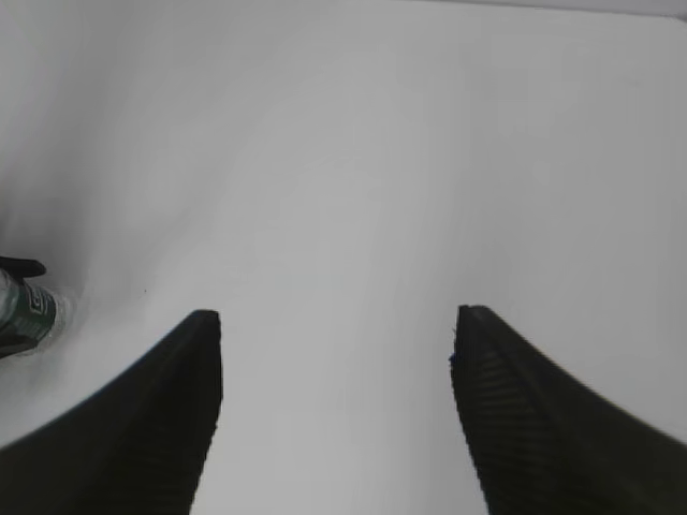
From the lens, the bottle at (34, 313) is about 411 mm away.
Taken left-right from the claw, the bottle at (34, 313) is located 233 mm left.
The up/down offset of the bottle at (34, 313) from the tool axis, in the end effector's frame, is 151 mm down.
